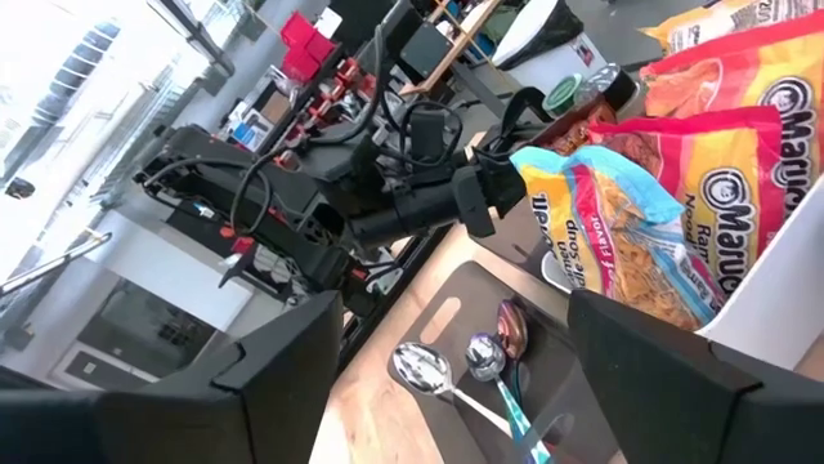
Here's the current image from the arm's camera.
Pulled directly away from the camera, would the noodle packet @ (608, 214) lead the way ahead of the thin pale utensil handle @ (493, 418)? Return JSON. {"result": "no"}
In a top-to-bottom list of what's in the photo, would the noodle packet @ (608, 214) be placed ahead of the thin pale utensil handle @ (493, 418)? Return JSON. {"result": "yes"}
